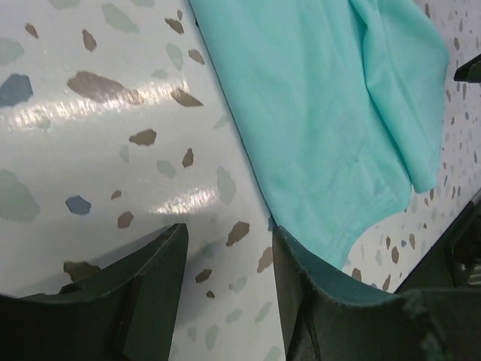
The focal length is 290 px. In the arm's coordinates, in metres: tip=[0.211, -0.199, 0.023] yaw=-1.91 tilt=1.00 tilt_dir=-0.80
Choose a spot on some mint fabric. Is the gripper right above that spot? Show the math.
Mint fabric: at (333, 84)
Going straight down, the gripper lands at: (211, 227)
Offset right in the picture ≈ 0.107 m
Offset up in the picture ≈ 0.102 m
Picture right, in the arm's axes = (cos(yaw), sin(yaw)) = (cos(-1.91), sin(-1.91)) = (-0.333, -0.943)
Picture up, in the arm's axes = (-sin(yaw), cos(yaw)) = (0.943, -0.333)
Move = offset right · picture right + offset up · picture up = 0.107 · (-0.333, -0.943) + 0.102 · (0.943, -0.333) = (0.061, -0.135) m
Goal = tip + move = (0.211, -0.199) + (0.061, -0.135) = (0.272, -0.334) m
Length of the move = √(0.061² + (-0.135)²) = 0.148 m
Lined up (within 0.02 m)? 0.148 ≥ 0.02, so no
